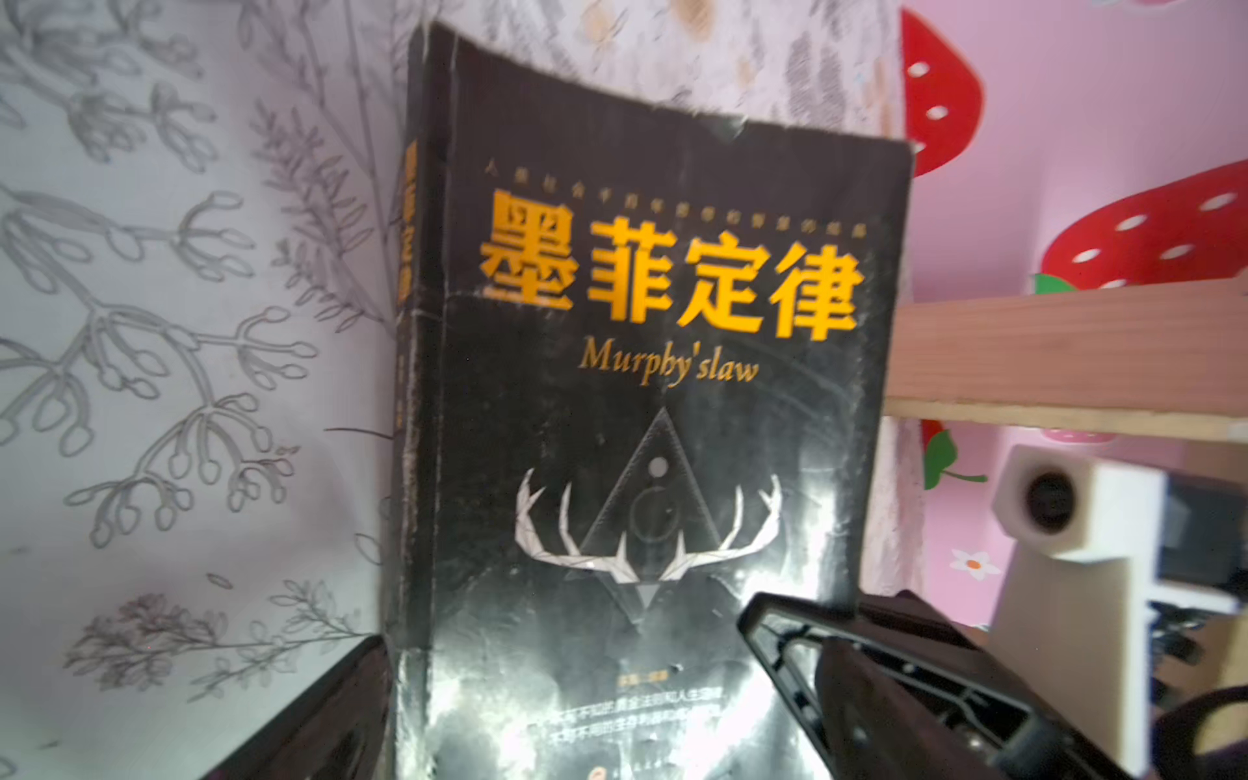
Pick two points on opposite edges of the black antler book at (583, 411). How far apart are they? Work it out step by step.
True size ≈ 14.9 cm
Opposite edges: (397, 399), (876, 430)
Size in the image = sqrt((876 - 397)^2 + (430 - 399)^2) = 480 px
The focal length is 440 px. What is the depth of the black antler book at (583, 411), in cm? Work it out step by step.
Distance = focal length * true size / size in the image = 440 * 14.9 / 480 = 13.7 cm
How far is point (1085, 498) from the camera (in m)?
0.137
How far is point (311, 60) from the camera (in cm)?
10.4
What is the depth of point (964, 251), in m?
0.498
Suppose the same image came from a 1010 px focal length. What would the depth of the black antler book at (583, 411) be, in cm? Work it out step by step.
Distance = focal length * true size / size in the image = 1010 * 14.9 / 480 = 31.4 cm
